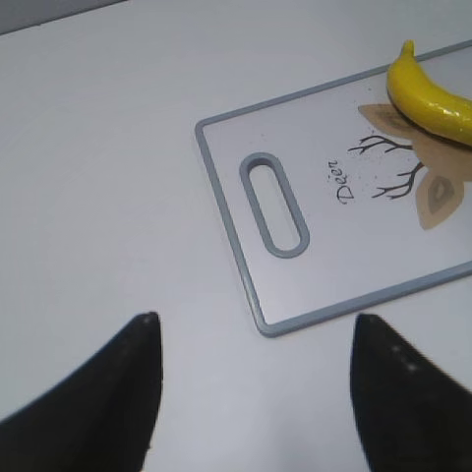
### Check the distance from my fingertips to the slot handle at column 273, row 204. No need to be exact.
Around 12 inches to the slot handle at column 273, row 204.

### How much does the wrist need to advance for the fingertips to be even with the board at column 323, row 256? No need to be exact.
Around 10 inches to go.

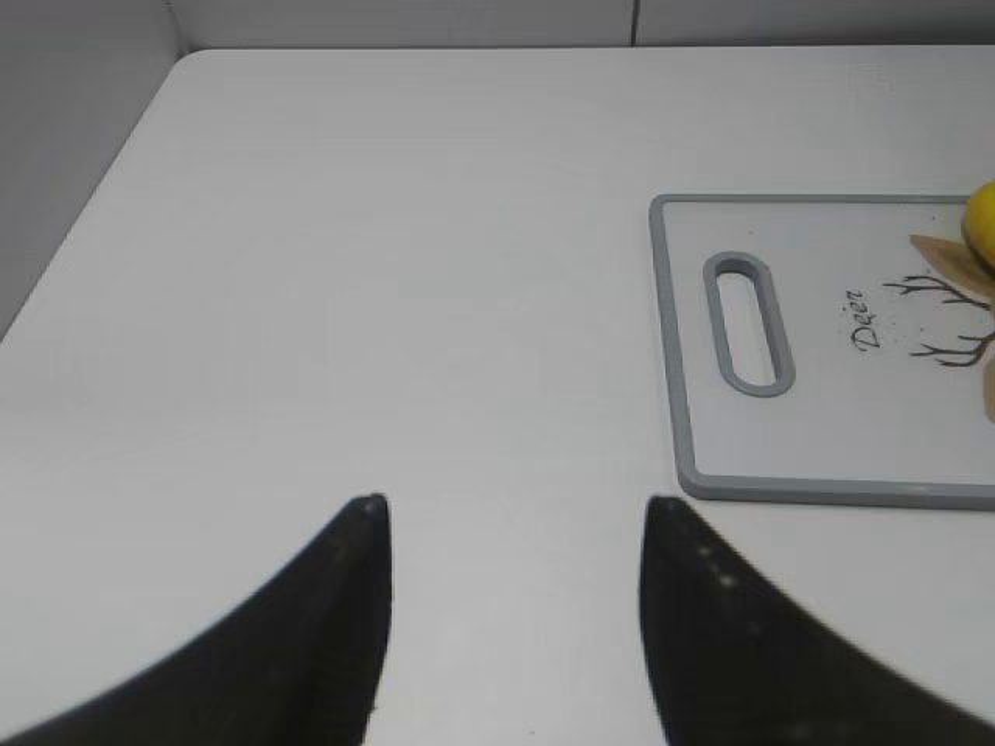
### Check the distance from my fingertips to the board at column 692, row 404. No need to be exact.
Around 12 inches to the board at column 692, row 404.

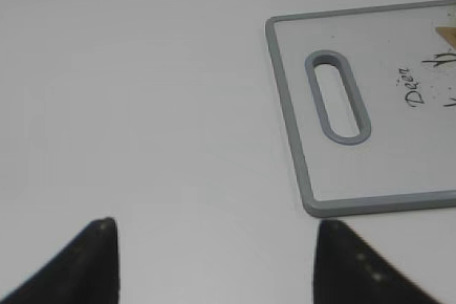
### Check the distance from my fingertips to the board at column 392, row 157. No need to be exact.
Around 12 inches to the board at column 392, row 157.

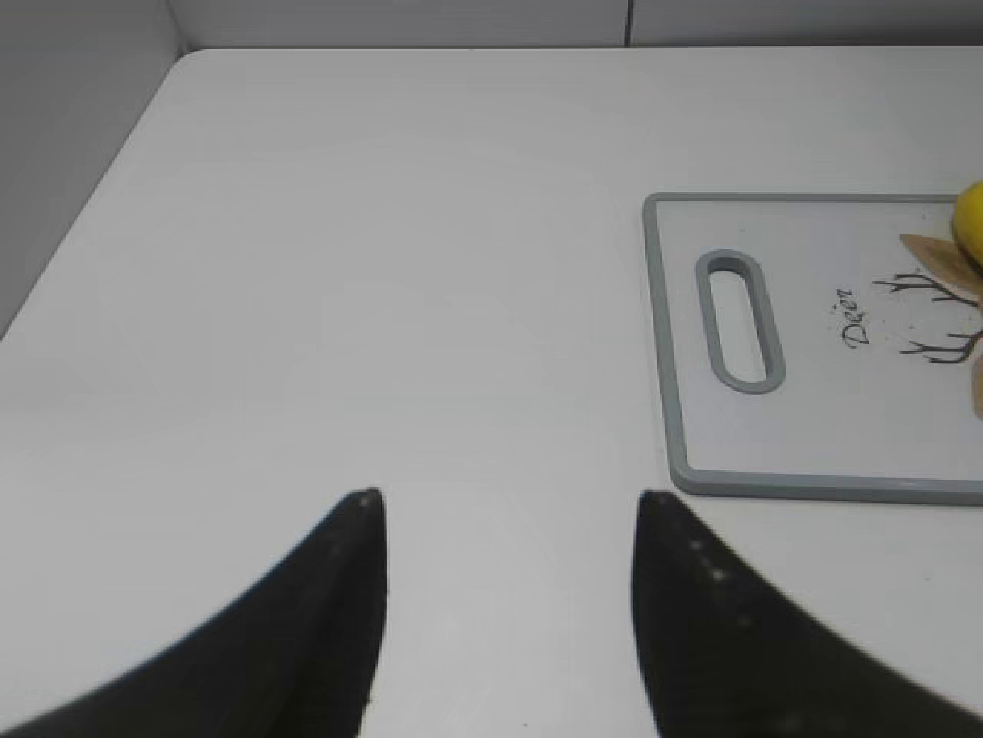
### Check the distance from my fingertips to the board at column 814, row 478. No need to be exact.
Around 11 inches to the board at column 814, row 478.

